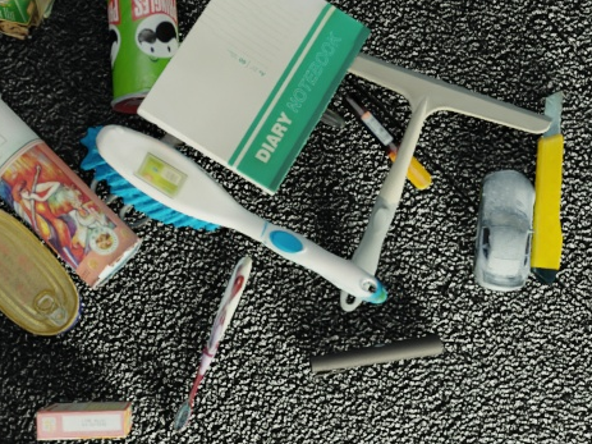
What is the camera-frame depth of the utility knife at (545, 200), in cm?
117.1
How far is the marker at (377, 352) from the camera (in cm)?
115.8
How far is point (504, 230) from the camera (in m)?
1.14
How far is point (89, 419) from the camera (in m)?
1.07
